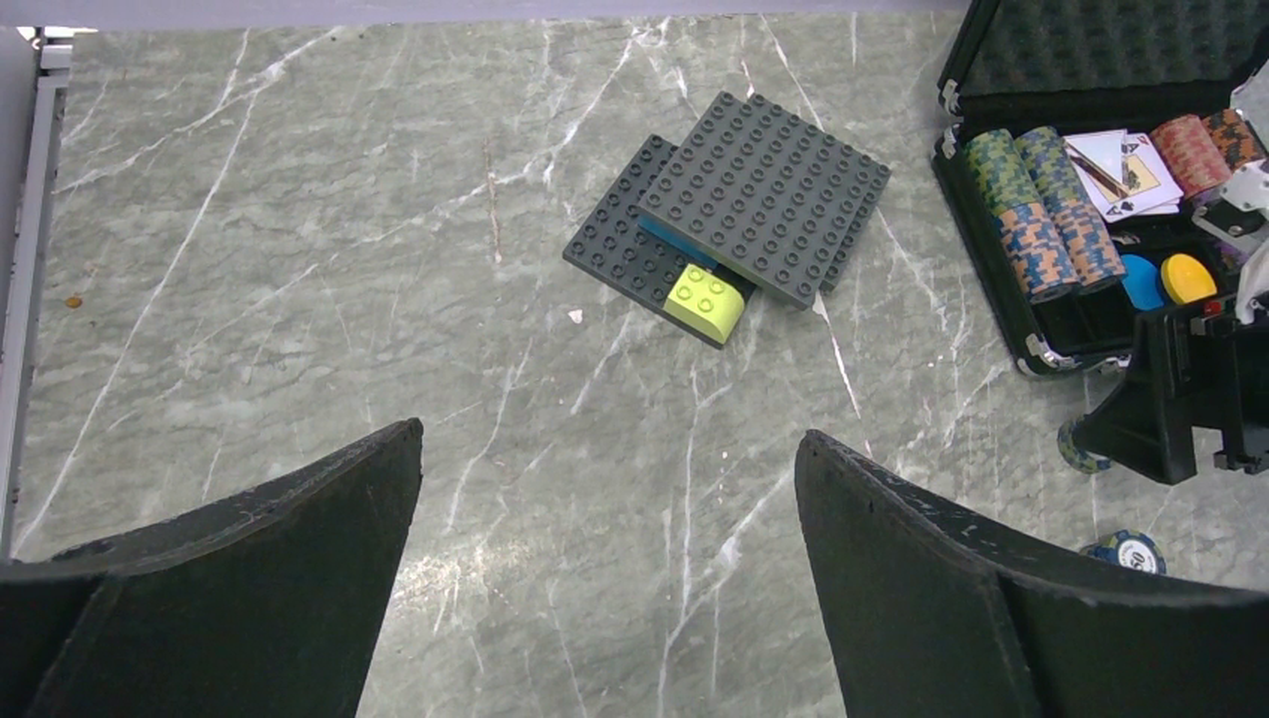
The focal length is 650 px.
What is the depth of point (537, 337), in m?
0.432
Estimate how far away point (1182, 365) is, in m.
0.350
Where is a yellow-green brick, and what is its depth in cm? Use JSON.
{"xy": [707, 302], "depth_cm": 42.5}
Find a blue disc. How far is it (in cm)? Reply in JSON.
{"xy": [1144, 272], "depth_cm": 50.7}
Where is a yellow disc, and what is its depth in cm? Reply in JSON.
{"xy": [1187, 277], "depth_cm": 50.1}
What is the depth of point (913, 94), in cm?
56.2
